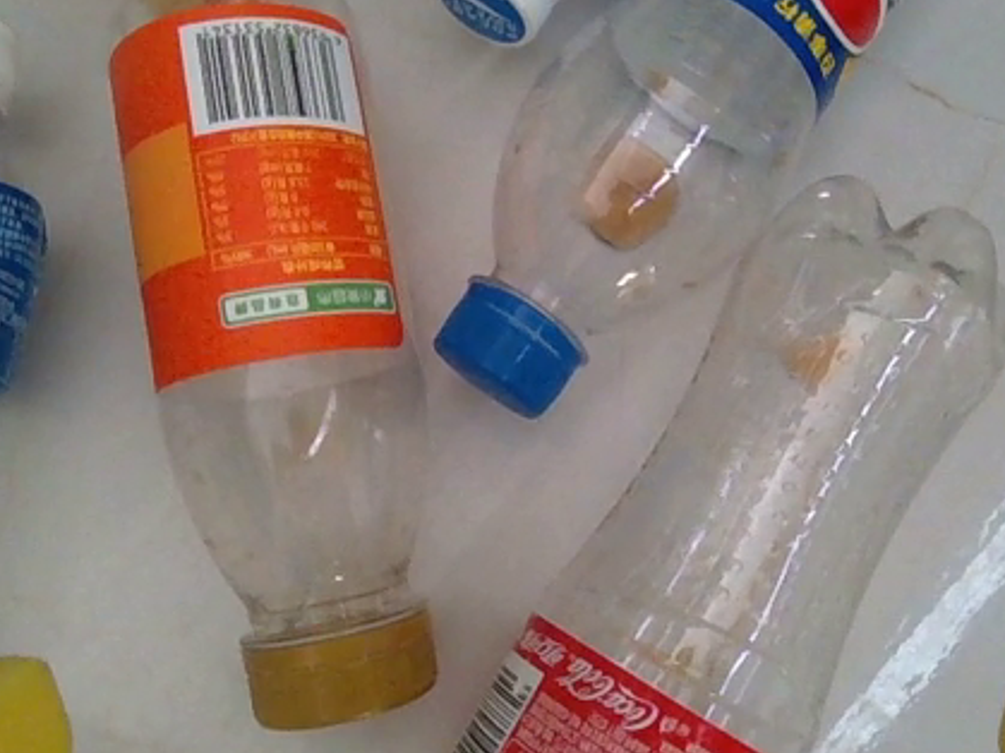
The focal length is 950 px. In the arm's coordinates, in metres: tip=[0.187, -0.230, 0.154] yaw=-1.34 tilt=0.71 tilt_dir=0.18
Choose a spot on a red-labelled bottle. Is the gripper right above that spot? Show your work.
Red-labelled bottle: at (711, 595)
Spot straight below the gripper: (513, 655)
Error right in the image: about 0.037 m
Error up in the image: about 0.011 m
Image right, in the arm's axes = (cos(yaw), sin(yaw)) = (cos(-1.34), sin(-1.34)) = (0.229, -0.973)
Image up, in the arm's axes = (-sin(yaw), cos(yaw)) = (0.973, 0.229)
Move = error right * image right + error up * image up = 0.037 * (0.229, -0.973) + 0.011 * (0.973, 0.229) = (0.019, -0.033) m
Goal = tip + move = (0.187, -0.230) + (0.019, -0.033) = (0.206, -0.263) m
Length of the move = sqrt(0.019^2 + (-0.033)^2) = 0.038 m
Lined up (within 0.02 m)? 0.038 >= 0.02, so no
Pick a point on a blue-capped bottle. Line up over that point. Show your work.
Blue-capped bottle: at (687, 116)
Spot straight below the gripper: (513, 655)
Error right in the image: about 0.038 m
Error up in the image: about 0.112 m
Image right, in the arm's axes = (cos(yaw), sin(yaw)) = (cos(-1.34), sin(-1.34)) = (0.229, -0.973)
Image up, in the arm's axes = (-sin(yaw), cos(yaw)) = (0.973, 0.229)
Move = error right * image right + error up * image up = 0.038 * (0.229, -0.973) + 0.112 * (0.973, 0.229) = (0.118, -0.011) m
Goal = tip + move = (0.187, -0.230) + (0.118, -0.011) = (0.305, -0.241) m
Length of the move = sqrt(0.118^2 + (-0.011)^2) = 0.119 m
Already lined up (within 0.02 m)? 0.119 >= 0.02, so no
